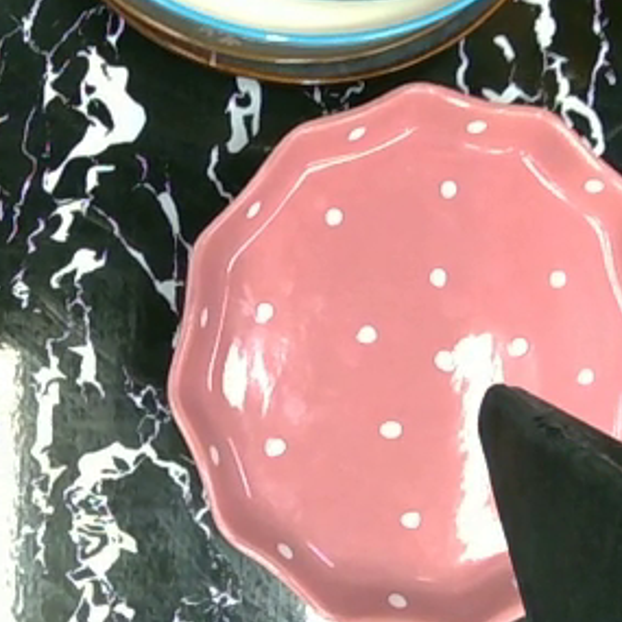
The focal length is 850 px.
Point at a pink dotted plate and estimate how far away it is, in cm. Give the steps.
Position in the image: (433, 247)
Edge pixels: (235, 545), (610, 170)
Span in pixels = √((610 - 235)² + (545 - 170)²) = 530 px
Real span ≈ 19.3 cm
Distance = focal length · real span / span in pixels = 850 · 19.3 / 530 = 31.0 cm
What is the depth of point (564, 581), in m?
0.114
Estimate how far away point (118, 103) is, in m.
0.334
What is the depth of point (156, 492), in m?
0.331
